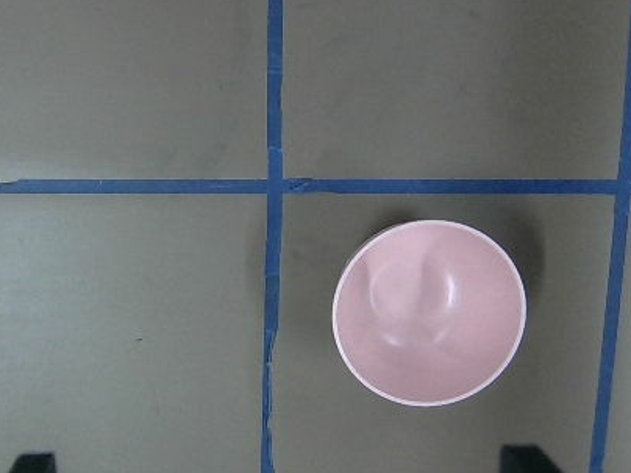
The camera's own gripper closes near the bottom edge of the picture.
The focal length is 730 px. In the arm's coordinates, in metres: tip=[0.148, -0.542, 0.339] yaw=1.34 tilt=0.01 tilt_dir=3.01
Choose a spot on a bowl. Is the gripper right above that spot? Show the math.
Bowl: at (430, 295)
Where the gripper would land: (242, 244)
Gap right in the image ≈ 0.128 m
Gap up in the image ≈ -0.039 m
Image right, in the arm's axes = (cos(yaw), sin(yaw)) = (cos(1.34), sin(1.34)) = (0.229, 0.973)
Image up, in the arm's axes = (-sin(yaw), cos(yaw)) = (-0.973, 0.229)
Move = gap right × image right + gap up × image up = 0.128 × (0.229, 0.973) + (-0.039) × (-0.973, 0.229) = (0.067, 0.116) m
New position = tip + move = (0.148, -0.542) + (0.067, 0.116) = (0.215, -0.426) m
Distance to move = √(0.067² + 0.116²) = 0.134 m
Lined up (within 0.02 m)? 0.134 ≥ 0.02, so no
